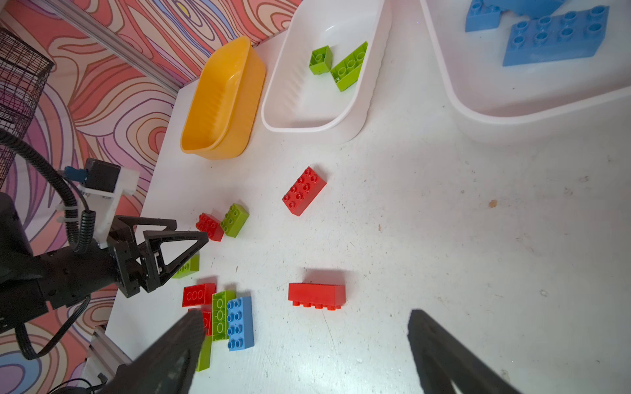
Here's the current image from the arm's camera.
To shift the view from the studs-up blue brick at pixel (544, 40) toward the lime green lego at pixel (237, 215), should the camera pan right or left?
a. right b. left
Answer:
b
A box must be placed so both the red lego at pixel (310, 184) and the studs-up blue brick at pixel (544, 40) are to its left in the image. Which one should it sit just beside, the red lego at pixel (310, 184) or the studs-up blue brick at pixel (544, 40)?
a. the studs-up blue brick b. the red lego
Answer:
a
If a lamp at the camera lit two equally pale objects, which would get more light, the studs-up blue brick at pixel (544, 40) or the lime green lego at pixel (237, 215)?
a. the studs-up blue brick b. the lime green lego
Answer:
a
